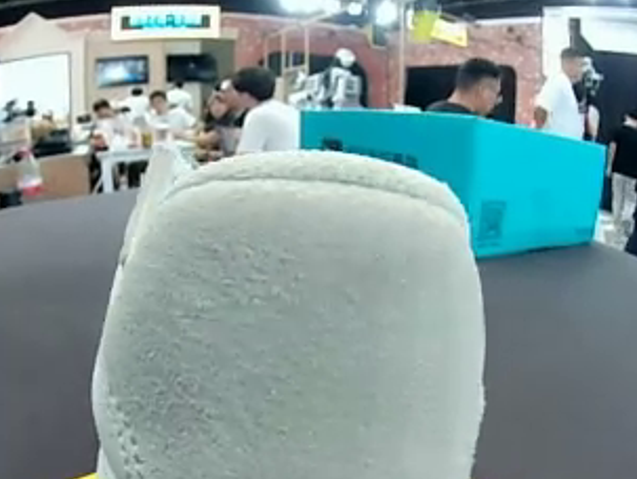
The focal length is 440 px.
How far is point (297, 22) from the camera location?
6.367m

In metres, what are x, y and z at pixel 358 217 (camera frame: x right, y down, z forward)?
(0.006, -0.003, 0.063)

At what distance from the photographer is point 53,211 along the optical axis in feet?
2.089

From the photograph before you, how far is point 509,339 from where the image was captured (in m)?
0.271

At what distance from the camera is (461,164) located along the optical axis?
0.411 meters

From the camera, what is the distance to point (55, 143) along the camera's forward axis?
7.746ft

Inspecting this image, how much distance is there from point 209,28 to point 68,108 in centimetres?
245.1

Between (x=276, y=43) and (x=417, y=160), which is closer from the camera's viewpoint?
(x=417, y=160)

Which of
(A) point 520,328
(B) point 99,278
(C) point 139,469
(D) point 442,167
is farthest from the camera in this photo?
(D) point 442,167

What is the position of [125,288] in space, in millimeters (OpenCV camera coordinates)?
(-28, 7, 59)

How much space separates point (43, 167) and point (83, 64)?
4.501 meters

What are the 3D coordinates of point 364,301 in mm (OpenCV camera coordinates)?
(6, 8, 60)

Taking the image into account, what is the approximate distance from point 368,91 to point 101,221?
580.9 cm

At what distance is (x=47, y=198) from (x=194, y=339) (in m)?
2.573

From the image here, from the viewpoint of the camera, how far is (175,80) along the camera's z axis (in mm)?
6154

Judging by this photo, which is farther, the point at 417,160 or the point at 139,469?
the point at 417,160

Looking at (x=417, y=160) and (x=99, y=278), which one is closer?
(x=99, y=278)

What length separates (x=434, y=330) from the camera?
0.061 metres

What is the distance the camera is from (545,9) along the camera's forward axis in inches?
204.30

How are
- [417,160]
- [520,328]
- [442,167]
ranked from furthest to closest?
[417,160]
[442,167]
[520,328]

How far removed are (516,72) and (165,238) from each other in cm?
682.8

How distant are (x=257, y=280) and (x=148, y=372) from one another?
2.0cm

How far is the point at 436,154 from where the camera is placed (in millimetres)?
438
